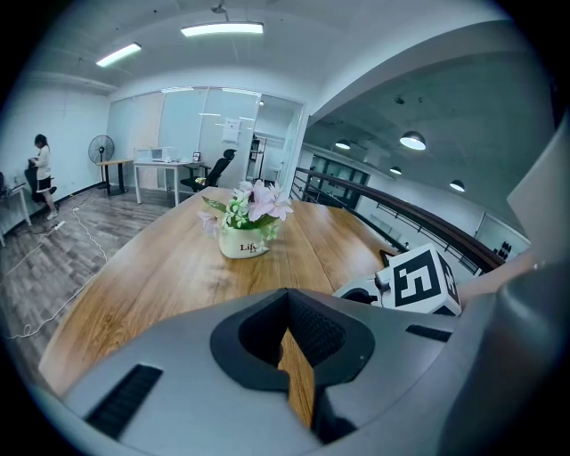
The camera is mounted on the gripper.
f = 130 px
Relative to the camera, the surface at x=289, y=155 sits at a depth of 2.99 meters.
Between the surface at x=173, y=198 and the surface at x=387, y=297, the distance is 3.47 meters.
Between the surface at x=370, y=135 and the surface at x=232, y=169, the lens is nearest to the surface at x=232, y=169.
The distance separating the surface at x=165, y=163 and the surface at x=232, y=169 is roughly 1.40 meters.
